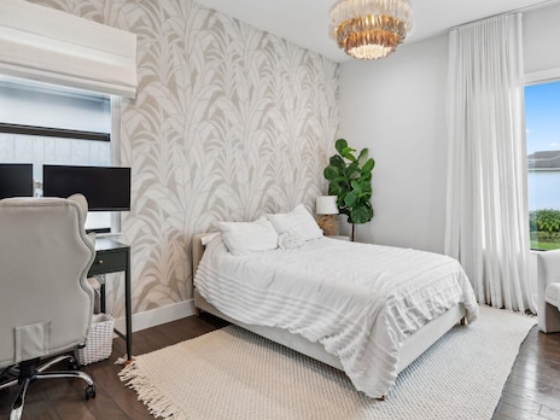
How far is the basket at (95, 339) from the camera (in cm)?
251.9
